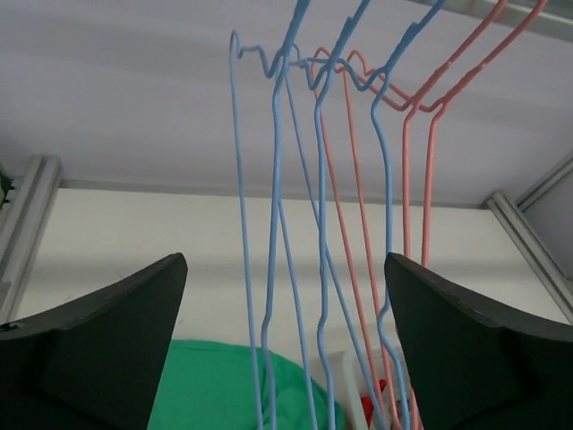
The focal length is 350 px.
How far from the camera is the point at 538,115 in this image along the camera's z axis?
724mm

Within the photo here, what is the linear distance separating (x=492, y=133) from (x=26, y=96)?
860 mm

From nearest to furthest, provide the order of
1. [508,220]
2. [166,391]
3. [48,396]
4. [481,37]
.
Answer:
[48,396], [166,391], [481,37], [508,220]

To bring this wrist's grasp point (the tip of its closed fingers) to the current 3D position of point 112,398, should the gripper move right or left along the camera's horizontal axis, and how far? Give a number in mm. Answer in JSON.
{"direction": "left", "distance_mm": 44}

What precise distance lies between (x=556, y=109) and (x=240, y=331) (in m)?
0.769

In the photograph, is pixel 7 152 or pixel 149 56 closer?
pixel 149 56

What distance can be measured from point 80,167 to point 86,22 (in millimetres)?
270

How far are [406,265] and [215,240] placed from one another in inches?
21.06

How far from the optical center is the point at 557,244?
0.879 m

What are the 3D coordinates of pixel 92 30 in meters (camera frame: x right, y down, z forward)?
(-0.261, -0.252, 0.462)

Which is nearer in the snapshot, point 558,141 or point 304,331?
point 304,331

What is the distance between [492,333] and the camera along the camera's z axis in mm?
73

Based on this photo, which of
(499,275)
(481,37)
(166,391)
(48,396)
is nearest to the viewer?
(48,396)

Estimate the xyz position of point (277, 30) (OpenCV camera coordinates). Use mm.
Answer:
(-15, -273, 503)

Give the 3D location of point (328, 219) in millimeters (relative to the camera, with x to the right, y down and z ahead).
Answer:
(83, -1, 742)

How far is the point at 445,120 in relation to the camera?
2.276 feet

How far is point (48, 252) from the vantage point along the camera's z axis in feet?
1.764

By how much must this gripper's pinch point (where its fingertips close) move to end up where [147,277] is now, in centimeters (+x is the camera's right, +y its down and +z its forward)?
(-4.4, 0.1, -3.7)

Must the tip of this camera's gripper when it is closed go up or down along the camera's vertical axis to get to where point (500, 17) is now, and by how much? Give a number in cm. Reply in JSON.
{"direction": "up", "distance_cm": 13.5}

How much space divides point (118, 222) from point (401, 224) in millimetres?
585

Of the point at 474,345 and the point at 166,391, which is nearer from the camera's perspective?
the point at 474,345

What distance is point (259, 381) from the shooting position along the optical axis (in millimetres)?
492

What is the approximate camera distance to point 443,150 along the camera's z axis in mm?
762

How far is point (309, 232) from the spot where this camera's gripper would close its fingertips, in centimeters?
55.7

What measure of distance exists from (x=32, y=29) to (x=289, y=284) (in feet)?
1.691

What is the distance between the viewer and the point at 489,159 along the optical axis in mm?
811

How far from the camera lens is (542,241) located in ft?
2.760
